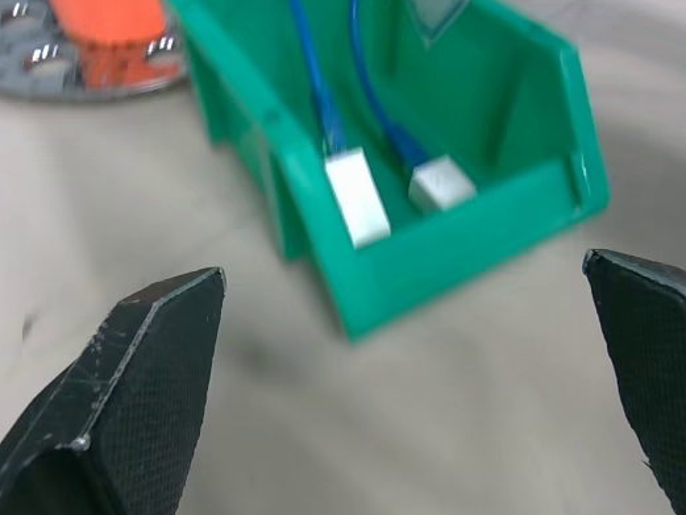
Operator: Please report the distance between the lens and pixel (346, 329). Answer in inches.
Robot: Around 7.3 inches.
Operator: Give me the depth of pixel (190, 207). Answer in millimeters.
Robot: It's about 247 millimeters away.
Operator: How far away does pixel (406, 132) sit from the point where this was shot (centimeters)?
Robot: 25.4 centimeters, roughly.
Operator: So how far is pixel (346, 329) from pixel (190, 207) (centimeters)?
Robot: About 10.7 centimeters.
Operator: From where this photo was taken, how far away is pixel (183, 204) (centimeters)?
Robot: 24.8 centimeters, roughly.
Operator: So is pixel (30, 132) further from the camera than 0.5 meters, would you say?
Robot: No.
